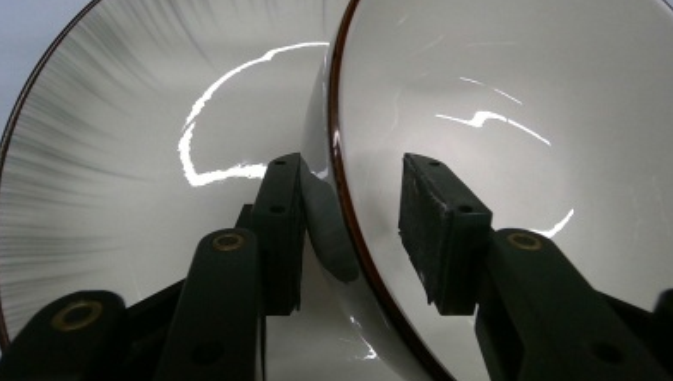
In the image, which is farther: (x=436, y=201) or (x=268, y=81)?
(x=268, y=81)

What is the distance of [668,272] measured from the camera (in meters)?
0.094

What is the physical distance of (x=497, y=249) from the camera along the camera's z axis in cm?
6.4

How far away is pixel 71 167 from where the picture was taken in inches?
3.73

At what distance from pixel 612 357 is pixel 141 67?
0.126 m

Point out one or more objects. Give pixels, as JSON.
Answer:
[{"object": "bowl", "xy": [517, 108]}]

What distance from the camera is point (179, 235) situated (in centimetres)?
10.9

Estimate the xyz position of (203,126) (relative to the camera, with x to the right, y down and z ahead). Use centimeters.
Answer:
(-4.3, -2.1, 12.0)

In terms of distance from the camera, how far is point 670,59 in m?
0.101

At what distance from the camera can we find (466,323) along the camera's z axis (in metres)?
0.115

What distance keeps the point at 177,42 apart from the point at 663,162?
0.479ft

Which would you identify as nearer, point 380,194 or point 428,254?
point 428,254

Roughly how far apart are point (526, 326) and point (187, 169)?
9.9cm

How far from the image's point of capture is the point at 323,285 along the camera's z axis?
119 mm

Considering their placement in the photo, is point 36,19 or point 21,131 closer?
point 21,131

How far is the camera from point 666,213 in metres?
0.100

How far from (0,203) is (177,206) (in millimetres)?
41

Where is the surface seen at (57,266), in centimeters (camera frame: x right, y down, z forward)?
(-6.7, 1.8, 8.7)
